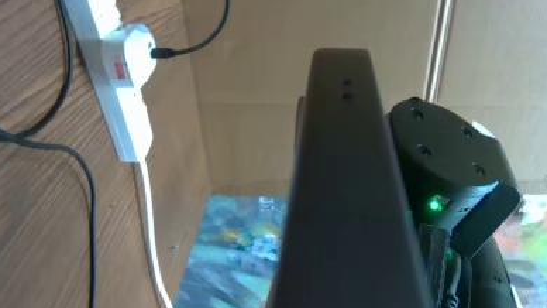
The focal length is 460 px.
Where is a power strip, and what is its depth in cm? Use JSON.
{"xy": [116, 44], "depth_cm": 42.8}
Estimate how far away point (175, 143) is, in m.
0.731
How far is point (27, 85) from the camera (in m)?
0.360
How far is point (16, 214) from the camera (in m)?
0.349
